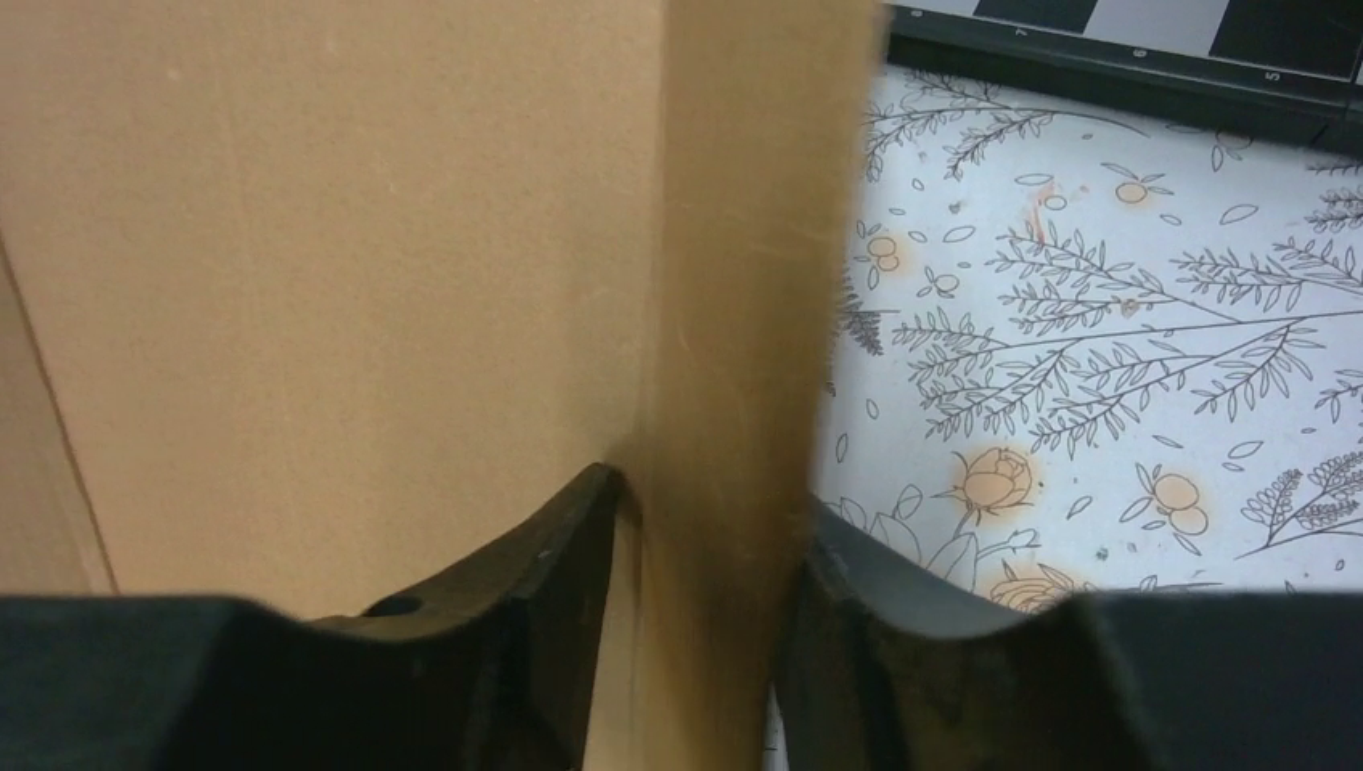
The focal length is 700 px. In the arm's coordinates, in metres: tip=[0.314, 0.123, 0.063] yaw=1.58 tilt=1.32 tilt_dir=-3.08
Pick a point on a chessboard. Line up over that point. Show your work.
Chessboard: at (1241, 65)
Spot straight below the gripper: (684, 478)
Offset right in the picture ~ 0.161 m
Offset up in the picture ~ 0.128 m
Picture right, in the arm's axes = (cos(yaw), sin(yaw)) = (cos(1.58), sin(1.58)) = (-0.009, 1.000)
Picture up, in the arm's axes = (-sin(yaw), cos(yaw)) = (-1.000, -0.009)
Move = offset right * picture right + offset up * picture up = 0.161 * (-0.009, 1.000) + 0.128 * (-1.000, -0.009) = (-0.129, 0.160) m
Target = tip + move = (0.314, 0.123) + (-0.129, 0.160) = (0.185, 0.283) m
Length of the move = sqrt((-0.129)**2 + 0.160**2) = 0.206 m
Lined up to begin with (within 0.02 m)? 0.206 >= 0.02, so no
